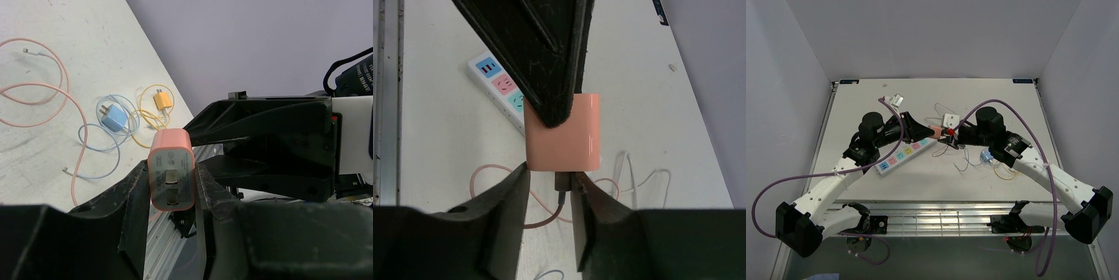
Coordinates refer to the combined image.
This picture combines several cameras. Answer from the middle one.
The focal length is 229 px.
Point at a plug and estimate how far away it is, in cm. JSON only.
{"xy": [562, 131], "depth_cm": 12.0}
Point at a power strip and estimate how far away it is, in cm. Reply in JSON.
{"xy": [498, 81], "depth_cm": 41.1}
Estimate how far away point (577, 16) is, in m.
0.098
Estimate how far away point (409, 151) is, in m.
0.356
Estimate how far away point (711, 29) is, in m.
0.592
